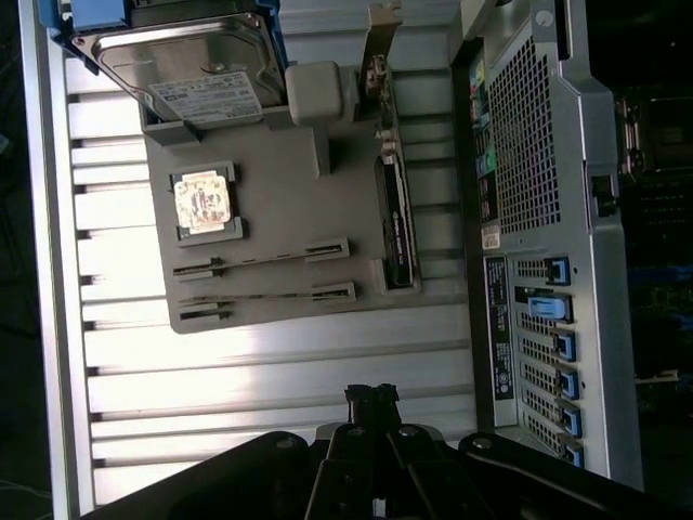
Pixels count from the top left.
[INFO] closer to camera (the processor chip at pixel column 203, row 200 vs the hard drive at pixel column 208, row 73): The hard drive.
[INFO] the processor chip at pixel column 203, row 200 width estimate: 0.045 metres.
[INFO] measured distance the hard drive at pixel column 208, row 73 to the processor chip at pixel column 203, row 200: 0.113 metres.
